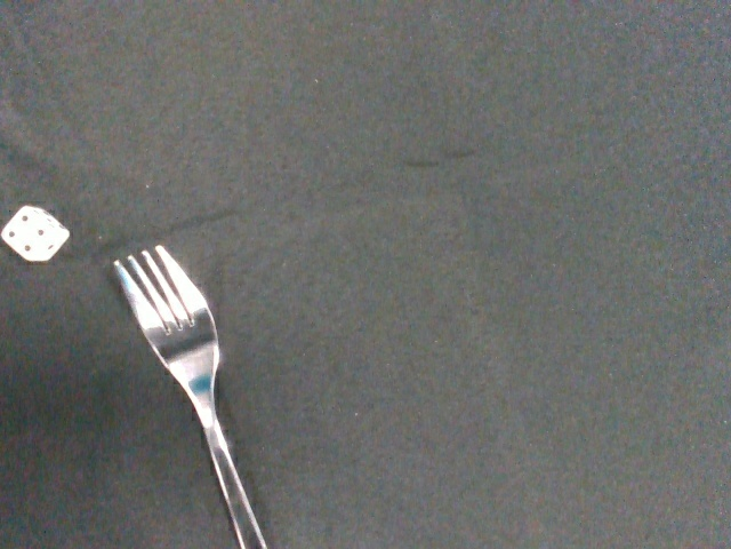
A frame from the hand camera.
Looking at this photo, what's the depth of the fork near (182, 344)?
290 mm.
What's the distance to the die near (34, 233) from the camera position?
293 mm.
Give me the range from the camera to point (215, 136).
290 mm.
